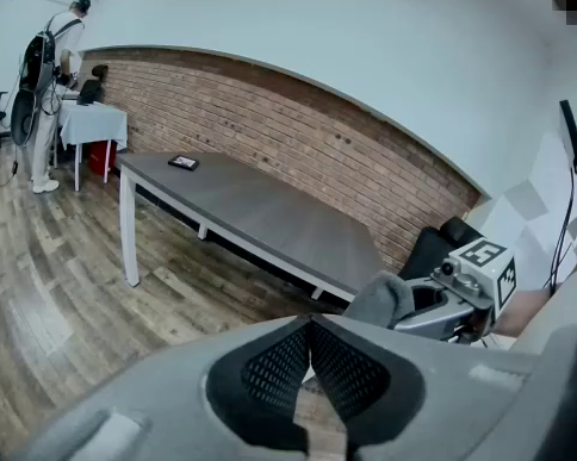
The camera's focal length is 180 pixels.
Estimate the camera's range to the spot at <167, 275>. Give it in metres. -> 1.093 metres.
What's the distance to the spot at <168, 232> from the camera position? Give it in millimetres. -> 1434 millimetres.
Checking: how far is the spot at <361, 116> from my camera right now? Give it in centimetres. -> 99.7 centimetres.
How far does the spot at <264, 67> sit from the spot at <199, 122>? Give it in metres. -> 0.664 metres.
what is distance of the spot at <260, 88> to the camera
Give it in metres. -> 1.102 metres.
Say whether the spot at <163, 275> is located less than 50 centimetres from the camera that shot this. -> No.
